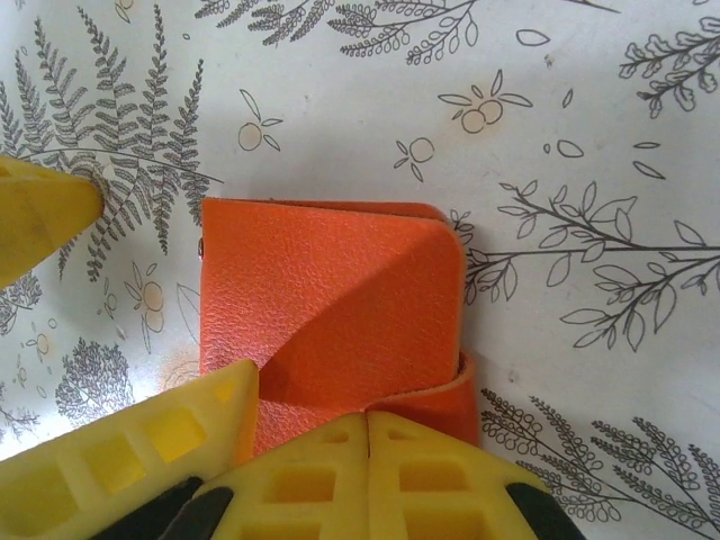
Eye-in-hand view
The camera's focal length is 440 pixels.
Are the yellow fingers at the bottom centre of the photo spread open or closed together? The two fingers at the bottom centre are closed together, with their tips touching.
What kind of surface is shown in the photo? A whitish surface with a botanical print
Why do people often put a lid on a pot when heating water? A lid keeps the heat in, so the water boils faster.
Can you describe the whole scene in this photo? A folded orange item with a leathery, textured surface lies on a pale surface printed with dark sketches of leaves, ferns and small round fruits. Yellow gripper fingers with hollow sections reach in from the bottom and left, and a shadow falls across the orange item.
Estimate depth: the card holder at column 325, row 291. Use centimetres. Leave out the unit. 10.0
